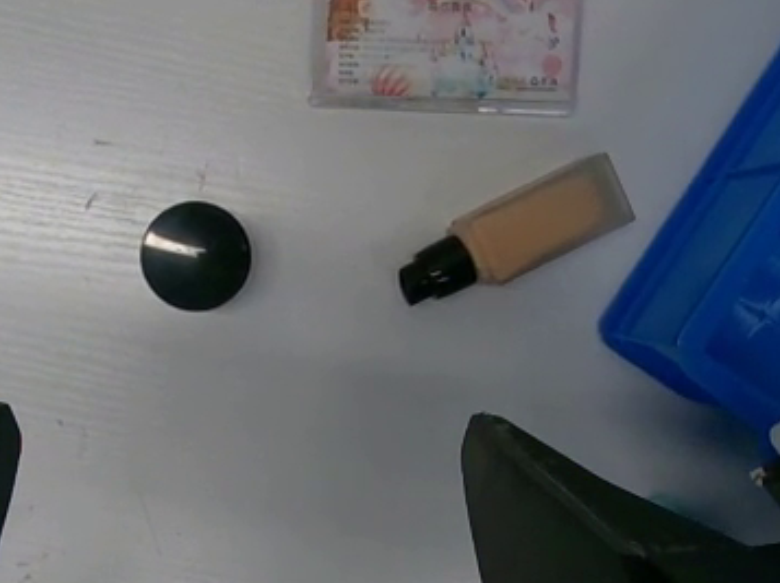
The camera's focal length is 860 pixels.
How far is the black round pot seen at <193, 256> in front of your fingers, counting only the direction they point?
(A) 16 cm
(B) 24 cm
-> A
what sideways move puts the gripper in line with the pinkish flat packet seen at <444, 31>?
(A) left: 8 cm
(B) right: 8 cm
-> B
For this image, determine the depth of the pinkish flat packet seen at <444, 31>.
(A) 9 cm
(B) 18 cm
(C) 76 cm
(D) 37 cm
-> D
Figure out whether the black round pot seen at <193, 256> lies left or right of the hand.
(A) left
(B) right
-> A
